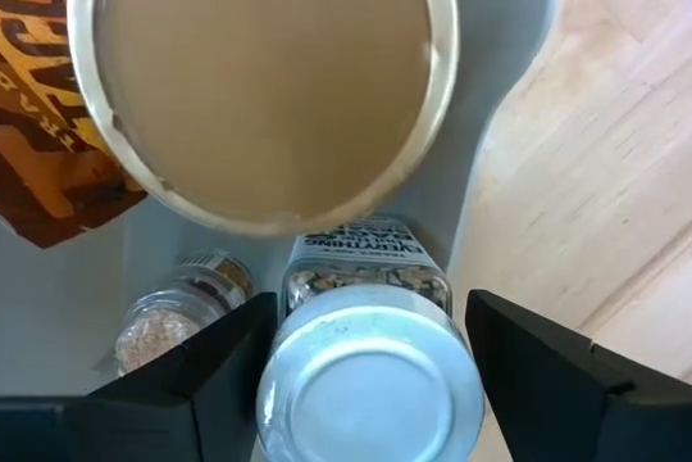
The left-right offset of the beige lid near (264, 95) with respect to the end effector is 0.8 inches to the left.
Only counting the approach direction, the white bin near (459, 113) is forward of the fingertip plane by 3.3 inches.
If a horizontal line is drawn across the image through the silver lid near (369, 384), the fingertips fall above it.
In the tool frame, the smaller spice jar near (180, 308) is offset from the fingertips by 2.5 inches to the left, 0.6 inches down and 1.1 inches forward.
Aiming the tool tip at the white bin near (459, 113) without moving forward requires 1.6 inches to the right and 1.7 inches up.
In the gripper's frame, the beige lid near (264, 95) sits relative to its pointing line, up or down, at 2.1 inches up.
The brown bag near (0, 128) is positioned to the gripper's left.
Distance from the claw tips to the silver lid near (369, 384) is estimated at 1.4 inches.
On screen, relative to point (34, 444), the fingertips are higher.
